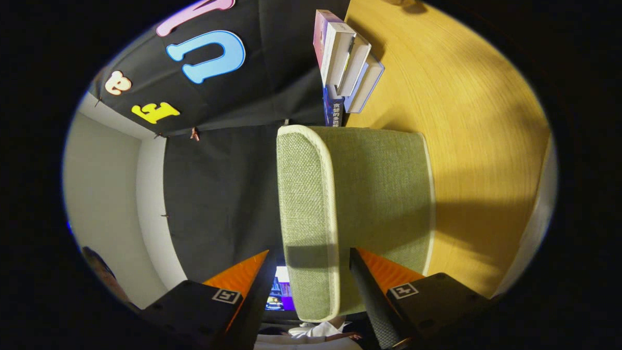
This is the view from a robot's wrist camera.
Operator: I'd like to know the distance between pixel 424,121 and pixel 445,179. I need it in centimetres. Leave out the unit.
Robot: 9.0
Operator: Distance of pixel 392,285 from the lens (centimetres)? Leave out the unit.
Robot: 7.0
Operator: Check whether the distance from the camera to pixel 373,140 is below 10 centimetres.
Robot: Nope.
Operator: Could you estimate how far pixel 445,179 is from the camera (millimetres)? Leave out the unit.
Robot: 155
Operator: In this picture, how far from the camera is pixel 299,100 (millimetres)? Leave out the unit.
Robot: 890
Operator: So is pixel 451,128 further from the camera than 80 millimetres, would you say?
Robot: Yep.
